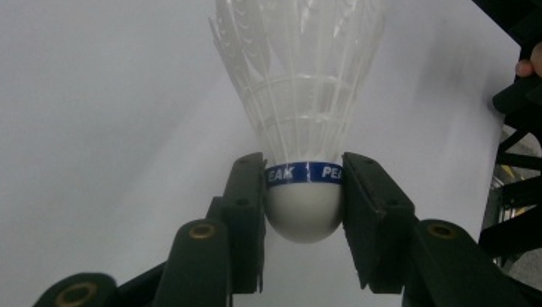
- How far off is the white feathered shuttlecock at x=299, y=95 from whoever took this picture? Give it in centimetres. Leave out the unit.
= 9.1
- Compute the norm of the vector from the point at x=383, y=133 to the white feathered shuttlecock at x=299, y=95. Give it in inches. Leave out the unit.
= 7.5
